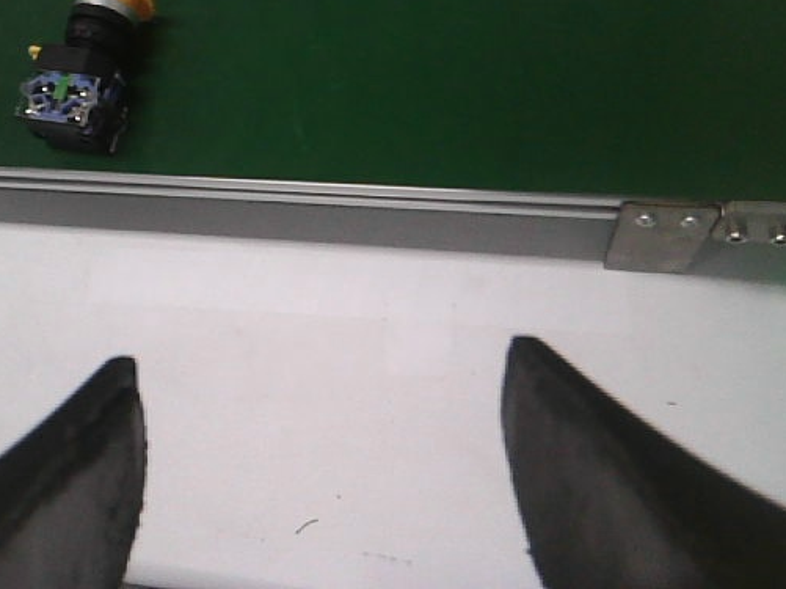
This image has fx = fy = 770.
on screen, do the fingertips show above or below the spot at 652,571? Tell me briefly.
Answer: In the picture, the fingertips are above the spot at 652,571.
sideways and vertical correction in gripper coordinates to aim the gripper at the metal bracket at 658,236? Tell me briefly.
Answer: Shift 0.131 m to the right and 0.052 m down.
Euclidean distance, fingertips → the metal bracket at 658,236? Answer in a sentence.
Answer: The gap between the jaw tips and the metal bracket at 658,236 is about 0.230 m.
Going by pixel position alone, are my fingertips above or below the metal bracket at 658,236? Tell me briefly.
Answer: The fingertips appear below the metal bracket at 658,236 in the picture.
